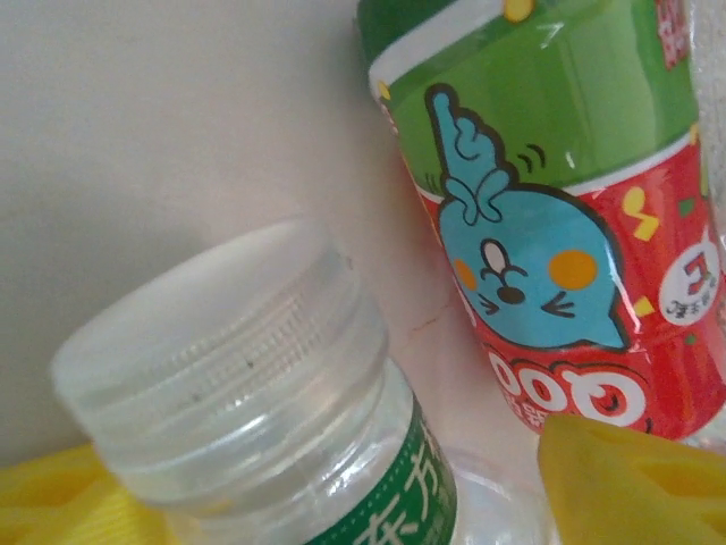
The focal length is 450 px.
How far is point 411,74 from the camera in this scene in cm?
8.2

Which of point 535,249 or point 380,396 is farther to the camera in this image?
point 535,249

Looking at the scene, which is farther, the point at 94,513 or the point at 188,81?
the point at 188,81

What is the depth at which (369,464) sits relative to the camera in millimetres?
61

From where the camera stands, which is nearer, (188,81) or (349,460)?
(349,460)

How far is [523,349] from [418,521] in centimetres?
5.4

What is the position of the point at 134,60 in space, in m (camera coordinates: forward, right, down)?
(0.083, -0.043, -0.039)

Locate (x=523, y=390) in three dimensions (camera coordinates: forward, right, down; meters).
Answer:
(0.113, 0.041, 0.030)

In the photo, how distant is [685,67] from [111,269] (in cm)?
11.0

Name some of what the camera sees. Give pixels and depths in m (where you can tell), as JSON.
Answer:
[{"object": "green-and-red bottle", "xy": [545, 227], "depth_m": 0.084}, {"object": "small clear bottle", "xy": [261, 375]}]

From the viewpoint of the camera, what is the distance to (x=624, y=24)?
0.226 feet

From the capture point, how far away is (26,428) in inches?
3.02

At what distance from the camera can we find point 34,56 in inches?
2.92

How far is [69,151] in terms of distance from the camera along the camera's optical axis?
7.8 centimetres

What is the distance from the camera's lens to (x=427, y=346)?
13.0 centimetres

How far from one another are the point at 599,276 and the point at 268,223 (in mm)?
69

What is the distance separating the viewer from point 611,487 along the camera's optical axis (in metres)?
0.066

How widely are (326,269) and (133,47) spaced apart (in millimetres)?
59
